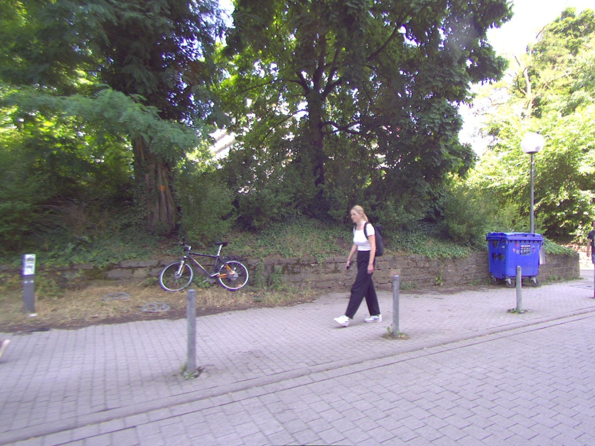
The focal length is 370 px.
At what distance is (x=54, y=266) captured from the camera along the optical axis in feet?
22.2

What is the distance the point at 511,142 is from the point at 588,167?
3388 millimetres

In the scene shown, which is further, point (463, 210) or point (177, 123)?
point (463, 210)

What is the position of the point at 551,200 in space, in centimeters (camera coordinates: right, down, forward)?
(1150, -96, 1602)

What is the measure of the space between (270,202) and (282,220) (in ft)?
2.48

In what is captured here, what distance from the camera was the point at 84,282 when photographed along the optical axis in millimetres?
6850

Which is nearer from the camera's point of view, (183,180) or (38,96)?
(38,96)

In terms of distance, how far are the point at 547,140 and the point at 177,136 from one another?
50.9ft

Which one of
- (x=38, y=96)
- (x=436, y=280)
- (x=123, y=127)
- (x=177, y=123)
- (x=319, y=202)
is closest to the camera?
(x=38, y=96)

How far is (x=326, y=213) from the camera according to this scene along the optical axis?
997 cm

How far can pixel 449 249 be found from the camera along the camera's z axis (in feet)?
30.3

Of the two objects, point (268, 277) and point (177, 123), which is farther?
point (268, 277)

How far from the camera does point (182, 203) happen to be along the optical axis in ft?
24.9

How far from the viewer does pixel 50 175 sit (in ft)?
25.9

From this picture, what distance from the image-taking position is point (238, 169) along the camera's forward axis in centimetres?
930

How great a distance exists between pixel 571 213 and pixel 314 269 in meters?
14.2

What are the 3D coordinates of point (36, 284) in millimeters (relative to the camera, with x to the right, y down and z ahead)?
(-4383, 993, 6379)

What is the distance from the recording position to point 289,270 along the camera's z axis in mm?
7877

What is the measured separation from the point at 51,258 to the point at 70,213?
5.22 feet

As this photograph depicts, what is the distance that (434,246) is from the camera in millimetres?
9174

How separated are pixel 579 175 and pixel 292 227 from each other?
1462 cm

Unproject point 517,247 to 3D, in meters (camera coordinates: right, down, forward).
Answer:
(5.62, 0.60, 9.09)

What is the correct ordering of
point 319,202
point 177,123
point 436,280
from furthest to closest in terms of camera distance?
point 319,202
point 436,280
point 177,123
